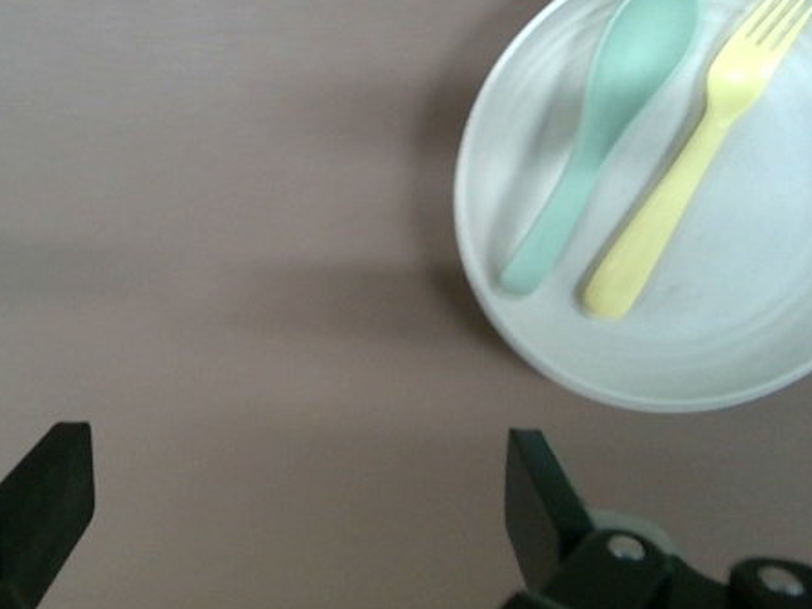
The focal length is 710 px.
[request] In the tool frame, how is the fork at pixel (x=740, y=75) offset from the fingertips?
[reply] Move the gripper 18.3cm right, 10.5cm up and 15.1cm forward.
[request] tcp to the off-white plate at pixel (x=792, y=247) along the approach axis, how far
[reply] 16.5cm in the pointing direction.
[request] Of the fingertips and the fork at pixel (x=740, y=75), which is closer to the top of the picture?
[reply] The fork at pixel (x=740, y=75) is closer to the top edge than the fingertips.
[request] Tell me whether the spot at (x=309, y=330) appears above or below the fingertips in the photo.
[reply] The spot at (x=309, y=330) appears above the fingertips in the photo.
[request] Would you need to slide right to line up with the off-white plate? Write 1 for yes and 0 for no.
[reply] 1
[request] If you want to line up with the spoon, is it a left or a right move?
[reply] For the spoon, it's right.
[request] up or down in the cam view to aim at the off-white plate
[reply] Up from the camera's view.
